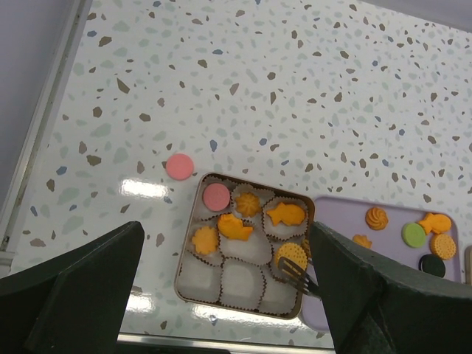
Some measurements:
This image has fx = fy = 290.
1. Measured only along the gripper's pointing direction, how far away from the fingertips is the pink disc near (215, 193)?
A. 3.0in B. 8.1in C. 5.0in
B
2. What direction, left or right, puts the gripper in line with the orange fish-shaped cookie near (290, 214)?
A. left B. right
B
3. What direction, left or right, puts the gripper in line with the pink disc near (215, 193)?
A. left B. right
A
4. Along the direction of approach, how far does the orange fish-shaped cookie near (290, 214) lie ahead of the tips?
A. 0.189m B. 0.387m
A
